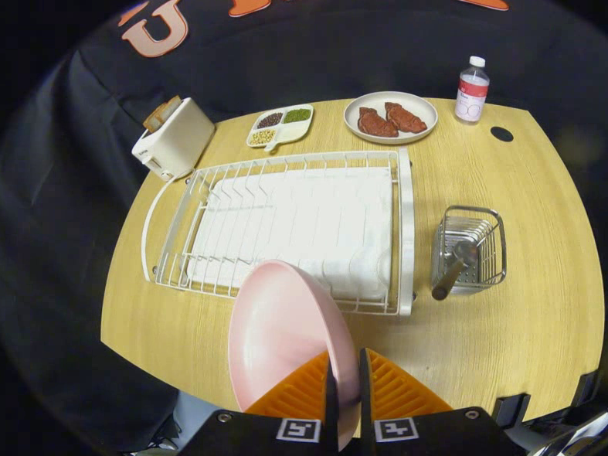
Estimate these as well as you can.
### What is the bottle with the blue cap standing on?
The bottle's cap is white, not blue, and it stands on the wooden table.

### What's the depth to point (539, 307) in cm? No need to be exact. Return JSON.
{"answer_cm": 22}

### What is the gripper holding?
A pink dish

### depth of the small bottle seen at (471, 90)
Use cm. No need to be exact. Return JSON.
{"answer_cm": 33}

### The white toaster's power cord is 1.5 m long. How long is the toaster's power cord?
1.5 m

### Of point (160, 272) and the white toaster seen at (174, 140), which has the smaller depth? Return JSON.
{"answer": "point (160, 272)"}

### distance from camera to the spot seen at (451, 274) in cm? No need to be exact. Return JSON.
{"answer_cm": 20}

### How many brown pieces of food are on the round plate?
Two

